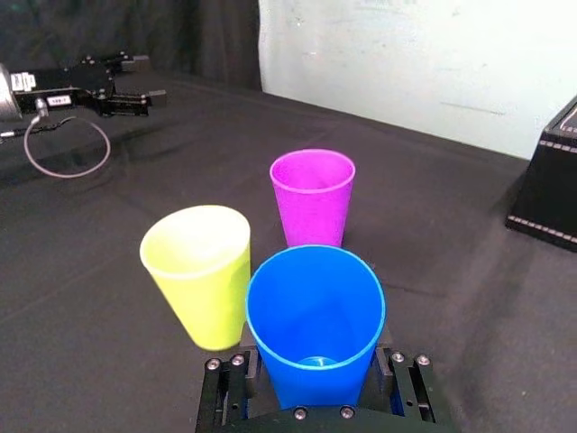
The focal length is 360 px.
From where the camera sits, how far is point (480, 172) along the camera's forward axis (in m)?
0.40

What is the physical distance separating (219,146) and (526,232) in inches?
14.80

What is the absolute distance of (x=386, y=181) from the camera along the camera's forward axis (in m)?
0.40

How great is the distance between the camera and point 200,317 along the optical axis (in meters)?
0.21

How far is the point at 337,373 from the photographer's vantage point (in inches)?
5.46

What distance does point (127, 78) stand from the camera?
2.642ft

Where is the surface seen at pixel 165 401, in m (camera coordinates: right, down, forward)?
(-0.076, 0.108, 0.212)

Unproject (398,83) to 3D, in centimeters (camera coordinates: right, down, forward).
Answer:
(23.0, -29.9, 76.1)

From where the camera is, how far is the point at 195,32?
34.25 inches

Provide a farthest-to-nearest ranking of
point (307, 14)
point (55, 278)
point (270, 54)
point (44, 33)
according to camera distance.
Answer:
1. point (270, 54)
2. point (307, 14)
3. point (44, 33)
4. point (55, 278)

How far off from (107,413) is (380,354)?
6.54 inches

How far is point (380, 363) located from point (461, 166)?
333mm

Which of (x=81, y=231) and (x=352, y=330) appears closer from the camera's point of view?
(x=352, y=330)

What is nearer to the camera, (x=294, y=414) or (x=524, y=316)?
(x=294, y=414)

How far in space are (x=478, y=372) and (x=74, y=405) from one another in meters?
0.25

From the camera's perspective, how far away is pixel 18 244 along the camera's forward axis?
0.34 metres

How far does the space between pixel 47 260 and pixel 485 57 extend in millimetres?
721

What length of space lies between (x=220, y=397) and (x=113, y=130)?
0.54 meters

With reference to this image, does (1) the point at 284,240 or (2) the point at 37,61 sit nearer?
(1) the point at 284,240

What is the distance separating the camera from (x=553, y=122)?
10.92 inches

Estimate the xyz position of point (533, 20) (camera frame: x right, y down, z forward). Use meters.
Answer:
(0.380, -0.318, 0.555)

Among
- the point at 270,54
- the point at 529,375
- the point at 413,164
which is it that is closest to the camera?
the point at 529,375

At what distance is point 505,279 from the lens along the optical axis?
276 mm
